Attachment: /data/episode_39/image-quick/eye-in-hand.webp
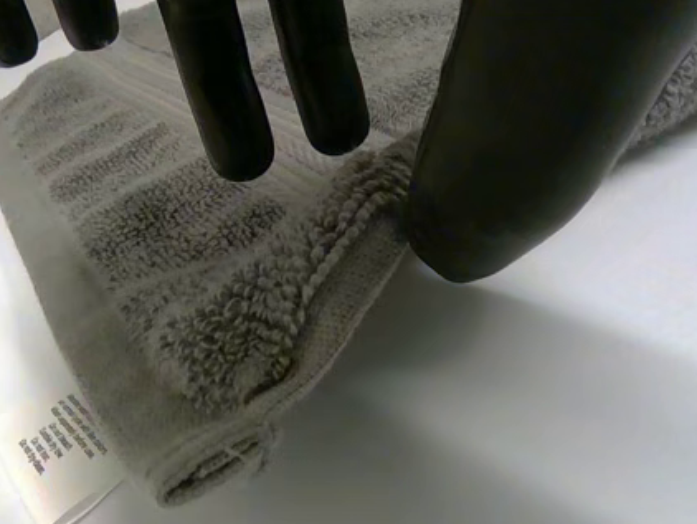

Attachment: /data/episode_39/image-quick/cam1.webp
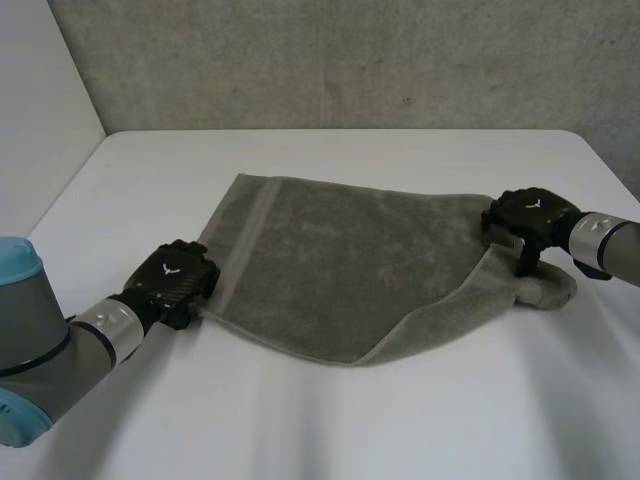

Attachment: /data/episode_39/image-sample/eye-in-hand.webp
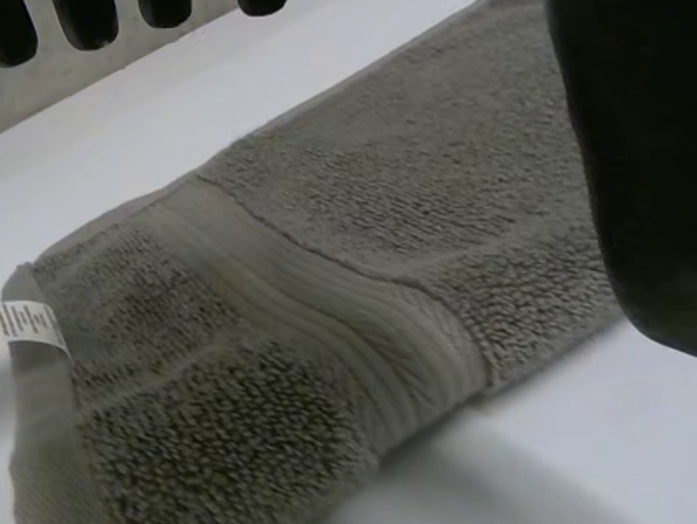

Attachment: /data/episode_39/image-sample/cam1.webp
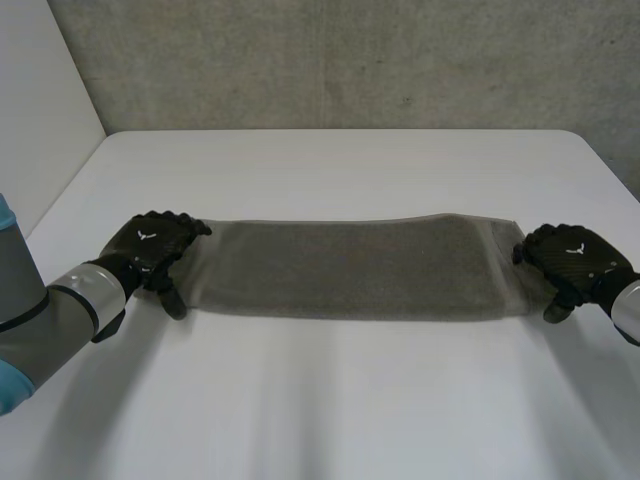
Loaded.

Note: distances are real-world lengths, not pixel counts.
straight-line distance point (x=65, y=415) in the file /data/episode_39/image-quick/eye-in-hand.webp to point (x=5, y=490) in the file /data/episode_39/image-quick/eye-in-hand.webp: 21 mm
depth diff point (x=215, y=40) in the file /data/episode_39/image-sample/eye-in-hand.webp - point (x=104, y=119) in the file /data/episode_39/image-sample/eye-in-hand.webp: 106 mm
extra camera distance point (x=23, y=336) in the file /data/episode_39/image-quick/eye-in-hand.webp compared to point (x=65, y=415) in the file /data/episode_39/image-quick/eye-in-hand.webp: 28 mm
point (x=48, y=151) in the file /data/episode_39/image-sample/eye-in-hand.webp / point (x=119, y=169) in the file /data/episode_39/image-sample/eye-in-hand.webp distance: 122 mm
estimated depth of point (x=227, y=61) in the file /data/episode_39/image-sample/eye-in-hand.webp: 518 mm
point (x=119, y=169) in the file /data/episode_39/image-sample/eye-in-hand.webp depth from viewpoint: 379 mm
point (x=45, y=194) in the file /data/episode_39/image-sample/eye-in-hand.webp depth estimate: 375 mm
